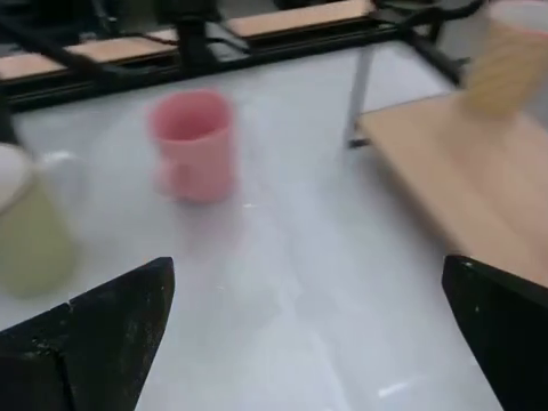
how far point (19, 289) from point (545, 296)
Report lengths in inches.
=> 15.2
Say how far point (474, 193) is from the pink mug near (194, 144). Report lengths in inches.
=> 10.8
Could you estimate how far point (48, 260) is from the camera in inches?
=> 12.8
